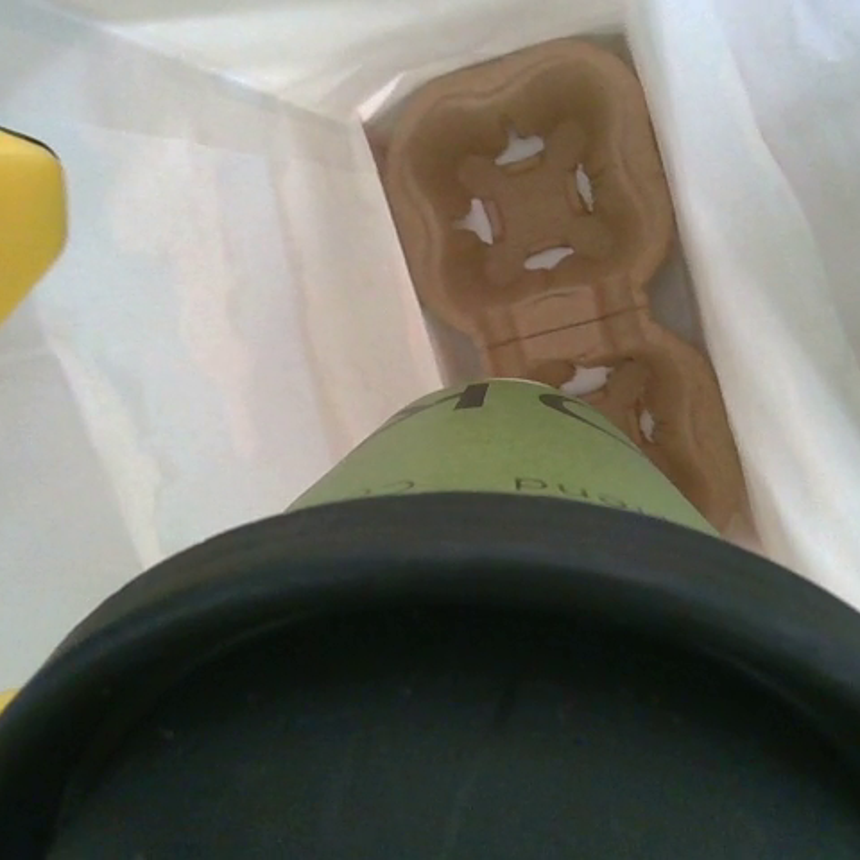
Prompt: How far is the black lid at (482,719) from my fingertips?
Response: It's 1.8 in.

